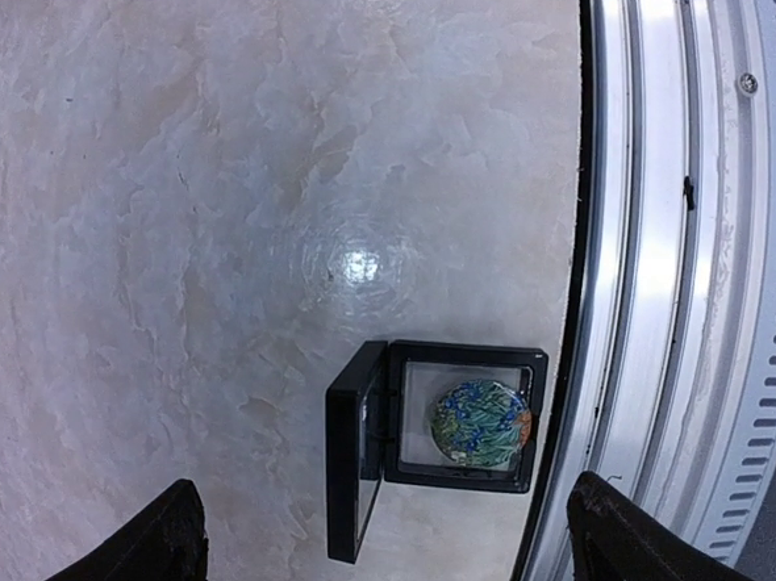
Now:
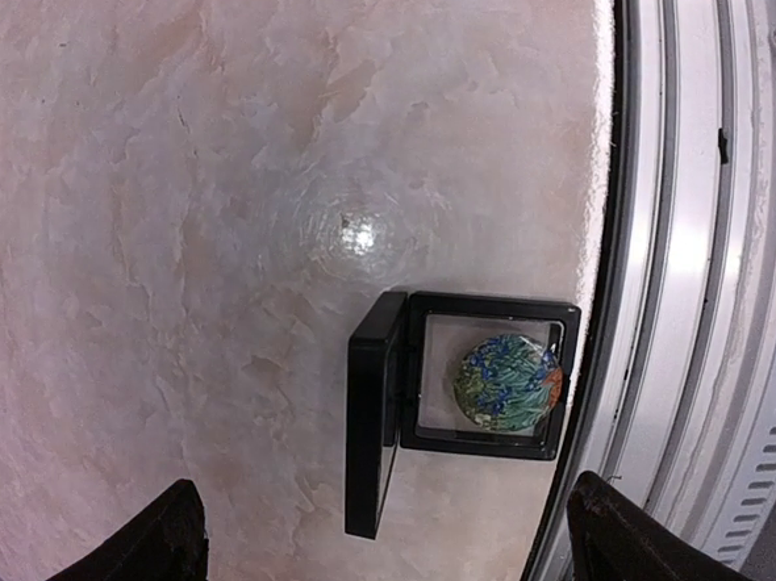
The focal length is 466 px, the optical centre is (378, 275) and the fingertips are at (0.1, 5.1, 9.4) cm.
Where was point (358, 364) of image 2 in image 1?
[333, 412]
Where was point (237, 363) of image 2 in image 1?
[235, 403]
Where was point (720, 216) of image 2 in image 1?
[686, 260]
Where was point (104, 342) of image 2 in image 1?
[112, 381]
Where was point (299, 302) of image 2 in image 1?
[290, 349]
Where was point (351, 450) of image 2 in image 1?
[331, 484]
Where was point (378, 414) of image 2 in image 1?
[353, 453]
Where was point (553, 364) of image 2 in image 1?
[522, 406]
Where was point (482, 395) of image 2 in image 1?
[456, 434]
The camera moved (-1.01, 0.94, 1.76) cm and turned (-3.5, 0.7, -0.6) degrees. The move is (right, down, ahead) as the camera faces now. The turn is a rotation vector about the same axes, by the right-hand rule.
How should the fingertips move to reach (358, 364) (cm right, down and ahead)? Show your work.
Match in image 1: (333, 412)
Lens distortion: small
With the camera's turn undone = (333, 412) rotated by (3.5, -0.7, 0.6) degrees = (327, 381)
Shift in x = 327 − 358 = -31 px
Pixels from centre = 327 − 378 = -51 px
Depth = (focal length × move right − pixels from centre × move ahead) ÷ shift = (466 × (-1.01) − (-51) × 1.76) ÷ (-31) = (-470.66 − (-89.76)) ÷ (-31) = -380.9 ÷ (-31) = 12.3 cm
Right of the camera = (x − centre x) × depth ÷ focal length = (358 − 378) × 12.3 ÷ 466 = -0.5 cm
Down from the camera = (y − centre y) × depth ÷ focal length = (364 − 275) × 12.3 ÷ 466 = 2.3 cm
From the fingertips = (right, down, depth) − fingertips = (-0.5, 2.3, 12.3) − (0.1, 5.1, 9.4) = (-0.6, -2.8, 2.9) cm
Would closing now pinch that exact spot? no
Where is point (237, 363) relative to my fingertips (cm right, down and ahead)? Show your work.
Match in image 1: (235, 403)
Lens distortion: small
With the camera's turn undone = (235, 403) rotated by (3.5, -0.7, 0.6) degrees = (230, 372)
Shift in y = 372 − 363 = 9 px, too small to triangulate
Estimated depth ≈ 21.5 cm
Right of the camera ≈ -6.8 cm
Down from the camera ≈ 4.2 cm
From the fingertips = (right, down, depth) − fingertips = (-6.8, 4.2, 21.5) − (0.1, 5.1, 9.4) = (-6.9, -0.9, 12.1) cm
Would closing now pinch that exact spot? no
